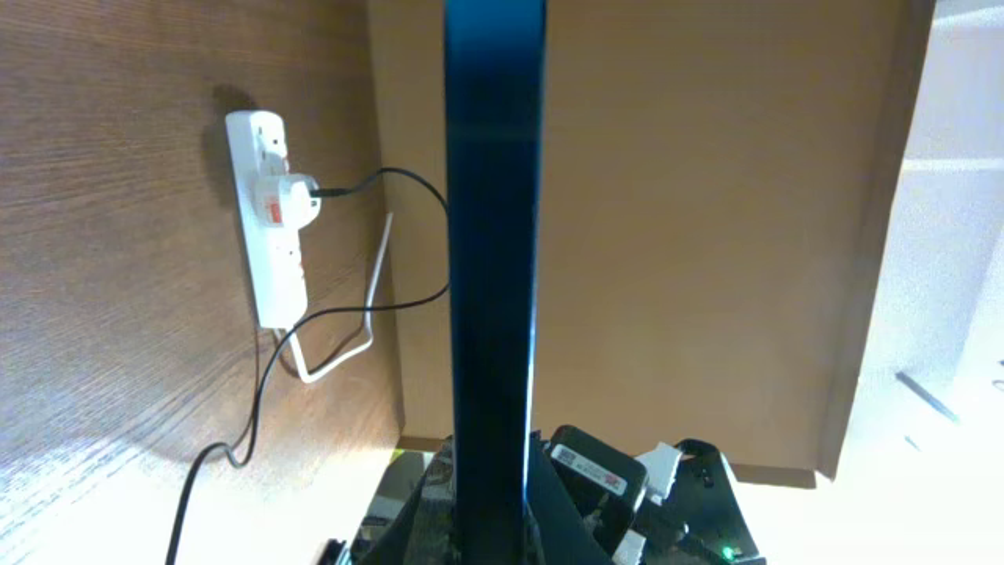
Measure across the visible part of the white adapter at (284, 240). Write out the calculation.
Physical size ≈ 20.6 cm
Edges: (262, 112), (299, 319)
Apparent size = √((299 − 262)² + (319 − 112)²) = 210 px
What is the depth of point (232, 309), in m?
0.462
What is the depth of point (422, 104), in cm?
83.0
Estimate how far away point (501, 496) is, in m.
0.067
